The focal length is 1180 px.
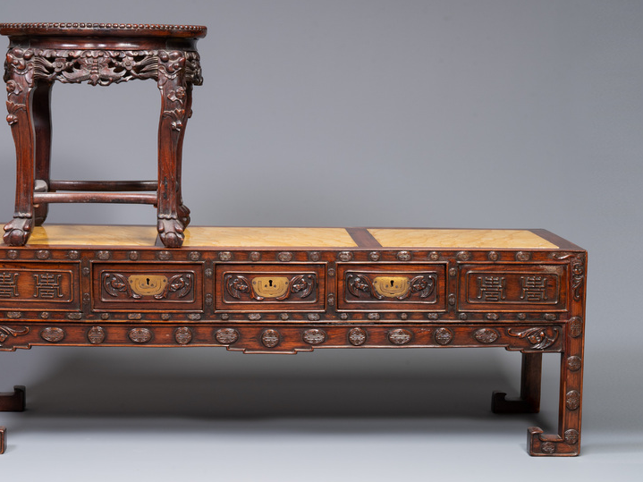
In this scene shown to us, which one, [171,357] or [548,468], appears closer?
[548,468]

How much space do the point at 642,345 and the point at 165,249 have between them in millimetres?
2551

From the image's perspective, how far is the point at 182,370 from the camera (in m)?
5.37

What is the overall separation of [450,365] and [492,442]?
95 centimetres

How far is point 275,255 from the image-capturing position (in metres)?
4.31

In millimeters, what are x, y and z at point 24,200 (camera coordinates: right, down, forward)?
(-1103, -150, 4329)

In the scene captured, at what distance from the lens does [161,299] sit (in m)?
4.31

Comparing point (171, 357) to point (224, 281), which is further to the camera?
point (171, 357)

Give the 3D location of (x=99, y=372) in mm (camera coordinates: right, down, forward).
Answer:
(-1008, 598, 5312)

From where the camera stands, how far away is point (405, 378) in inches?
210

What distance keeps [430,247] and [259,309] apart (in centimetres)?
67

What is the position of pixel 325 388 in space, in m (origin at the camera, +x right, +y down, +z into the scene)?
(0.02, 0.65, 5.19)

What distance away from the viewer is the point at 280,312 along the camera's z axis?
4.34 m

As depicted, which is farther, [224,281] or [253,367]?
[253,367]

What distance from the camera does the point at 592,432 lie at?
471 cm

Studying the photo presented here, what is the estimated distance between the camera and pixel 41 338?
4.31 m

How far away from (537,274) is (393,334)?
58 cm

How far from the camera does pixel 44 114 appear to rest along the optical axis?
4.73 metres

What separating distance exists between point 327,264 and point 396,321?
33 centimetres

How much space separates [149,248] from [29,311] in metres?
0.50

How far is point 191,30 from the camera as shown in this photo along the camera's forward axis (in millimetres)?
4260
